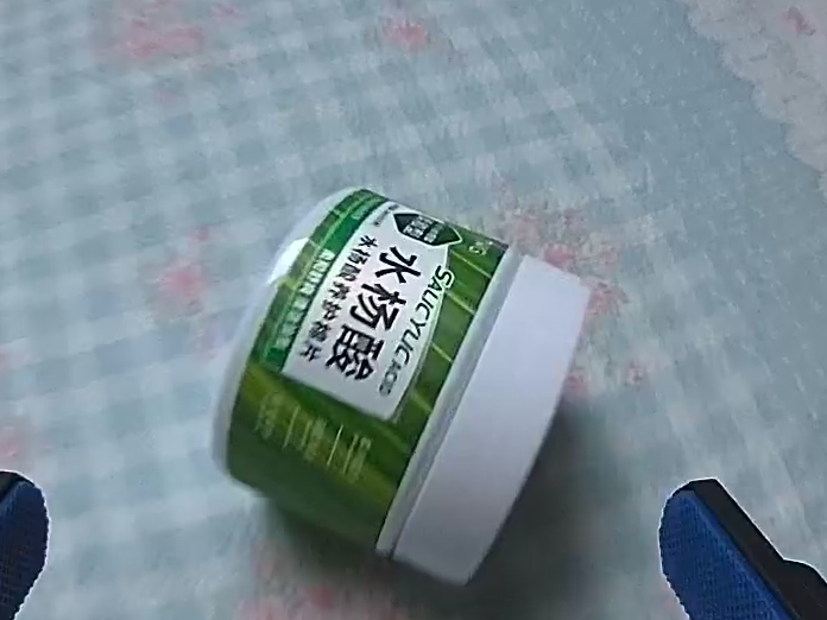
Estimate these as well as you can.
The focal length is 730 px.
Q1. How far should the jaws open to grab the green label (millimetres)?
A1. 33 mm

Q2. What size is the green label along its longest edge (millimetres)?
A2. 61 mm

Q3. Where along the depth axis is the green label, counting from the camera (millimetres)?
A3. 123 mm

